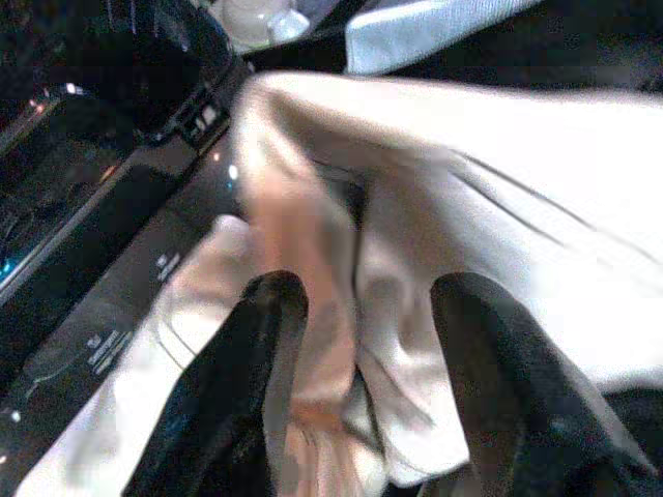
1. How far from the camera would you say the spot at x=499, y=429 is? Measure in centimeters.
6.6 cm
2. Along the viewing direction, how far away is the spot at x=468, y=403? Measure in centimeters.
8.1 cm
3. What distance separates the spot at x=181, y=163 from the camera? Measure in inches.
11.9 in
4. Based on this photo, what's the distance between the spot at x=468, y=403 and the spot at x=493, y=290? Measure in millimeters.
23 mm
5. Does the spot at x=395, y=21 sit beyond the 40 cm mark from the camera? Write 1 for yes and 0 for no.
0
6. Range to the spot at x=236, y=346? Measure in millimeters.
70 mm
